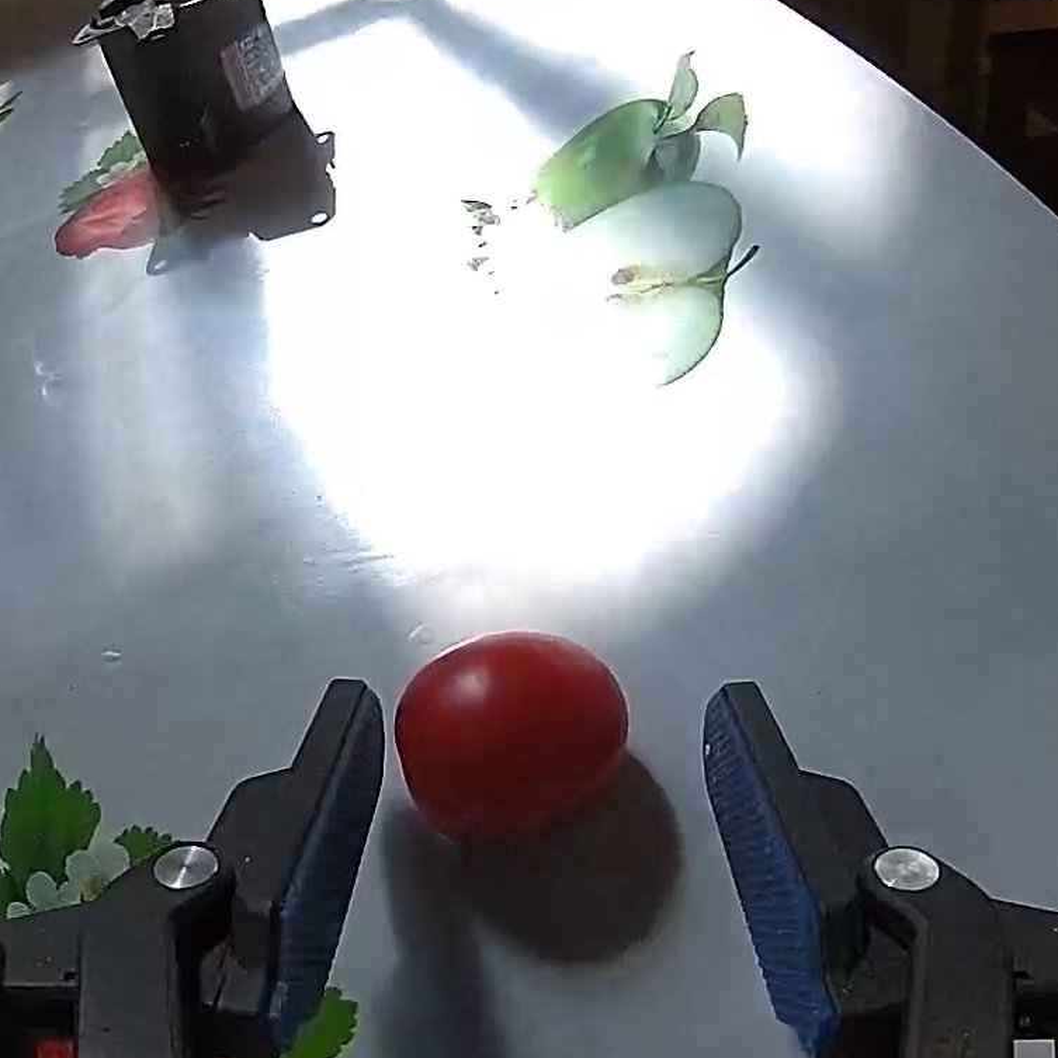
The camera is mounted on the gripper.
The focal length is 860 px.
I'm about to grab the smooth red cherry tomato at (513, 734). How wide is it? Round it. 3 cm
